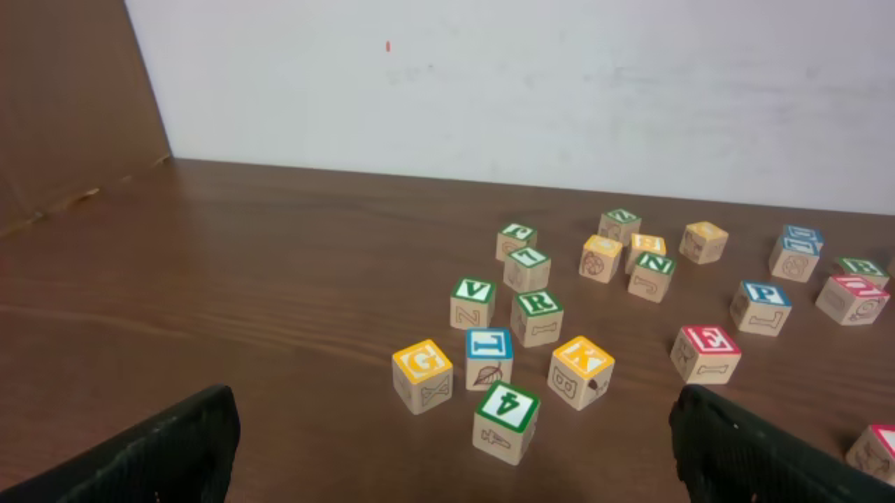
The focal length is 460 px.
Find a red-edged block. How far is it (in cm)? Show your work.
Location: (853, 299)
Edge pixels: (836, 322), (864, 280)
Span in the image = √((864 − 836)² + (322 − 280)²) = 50 px
Actual span ≈ 4.2 cm
Distance = focal length × actual span / span in the image = 460 × 4.2 / 50 = 38.6 cm
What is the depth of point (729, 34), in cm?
49.5
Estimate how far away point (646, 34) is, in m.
0.508
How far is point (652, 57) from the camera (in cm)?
51.8
